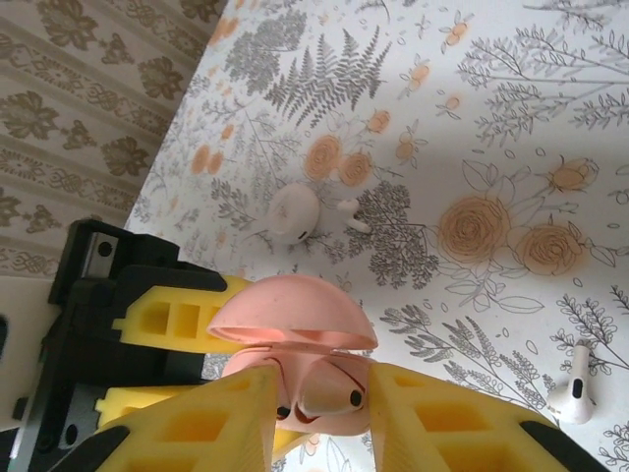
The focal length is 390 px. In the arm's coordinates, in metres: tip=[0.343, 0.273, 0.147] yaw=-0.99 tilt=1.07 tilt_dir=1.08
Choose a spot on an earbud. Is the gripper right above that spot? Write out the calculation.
Earbud: at (348, 206)
Spot straight below the gripper: (329, 382)
Error right in the image ≈ -0.076 m, after correcting for the viewing angle (in raw pixels, the point is right of the landing spot)
Error up in the image ≈ 0.127 m
Image right, in the arm's axes = (cos(yaw), sin(yaw)) = (cos(-0.99), sin(-0.99)) = (0.549, -0.836)
Image up, in the arm's axes = (-sin(yaw), cos(yaw)) = (0.836, 0.549)
Move = error right × image right + error up × image up = -0.076 × (0.549, -0.836) + 0.127 × (0.836, 0.549) = (0.064, 0.133) m
New position = tip + move = (0.343, 0.273) + (0.064, 0.133) = (0.407, 0.406) m
Length of the move = √(0.064² + 0.133²) = 0.148 m
Lined up (within 0.02 m)? 0.148 ≥ 0.02, so no
